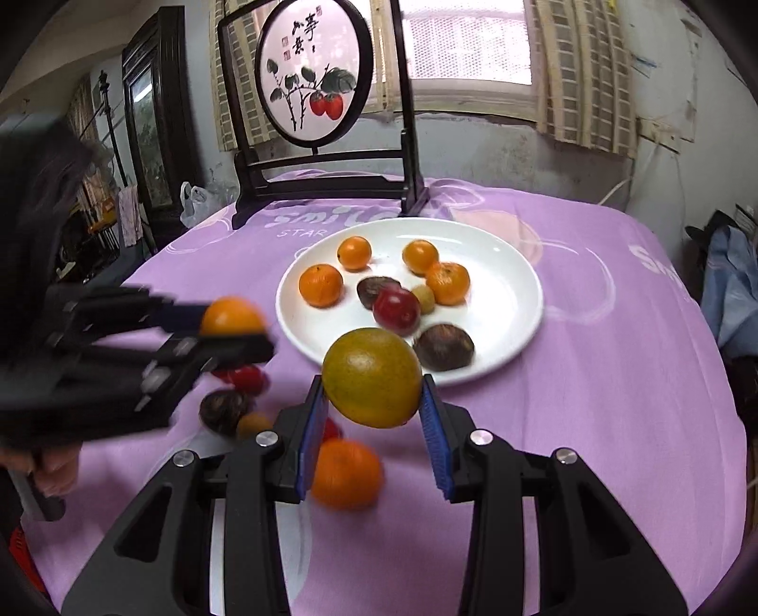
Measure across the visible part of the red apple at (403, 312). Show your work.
Real size ≈ 3.9 cm
Edge pixels: (376, 299), (419, 320)
Size in the image = √((419 − 376)² + (320 − 299)²) = 48 px
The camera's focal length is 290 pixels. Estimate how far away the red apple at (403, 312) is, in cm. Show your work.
Distance from the camera = focal length × real size ÷ size in the image = 290 × 3.9 ÷ 48 = 23.6 cm
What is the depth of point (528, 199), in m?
0.42
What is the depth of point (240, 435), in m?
0.18
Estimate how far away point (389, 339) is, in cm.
10.7
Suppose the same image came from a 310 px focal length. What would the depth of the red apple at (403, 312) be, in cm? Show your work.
Distance from the camera = focal length × real size ÷ size in the image = 310 × 3.9 ÷ 48 = 25.2 cm
